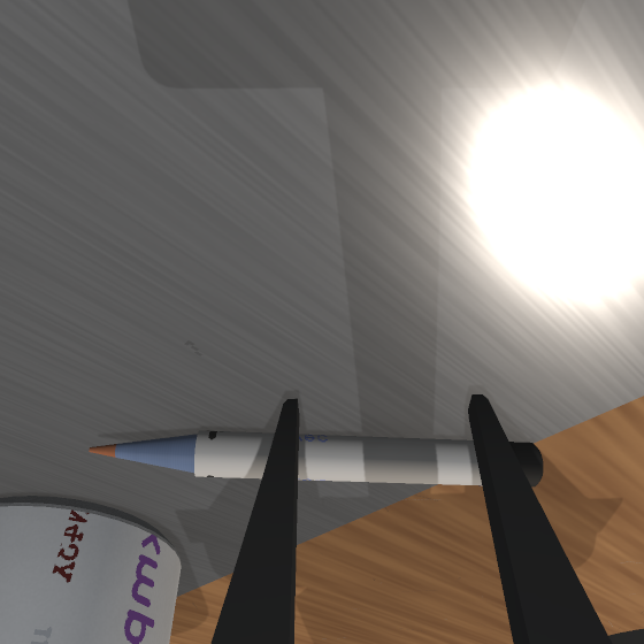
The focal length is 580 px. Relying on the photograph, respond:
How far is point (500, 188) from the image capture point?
0.091 m

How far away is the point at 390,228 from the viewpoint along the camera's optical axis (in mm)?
96

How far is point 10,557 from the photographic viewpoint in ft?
0.485

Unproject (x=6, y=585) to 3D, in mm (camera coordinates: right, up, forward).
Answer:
(-78, -65, 143)

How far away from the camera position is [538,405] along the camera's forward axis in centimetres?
13.4

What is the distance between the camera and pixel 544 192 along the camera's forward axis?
0.301 ft

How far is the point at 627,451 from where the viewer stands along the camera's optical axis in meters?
0.150

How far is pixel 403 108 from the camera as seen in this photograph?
0.267 feet

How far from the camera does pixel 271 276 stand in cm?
10.4

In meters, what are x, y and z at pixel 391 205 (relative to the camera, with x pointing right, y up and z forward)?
(0.011, 0.019, 0.093)
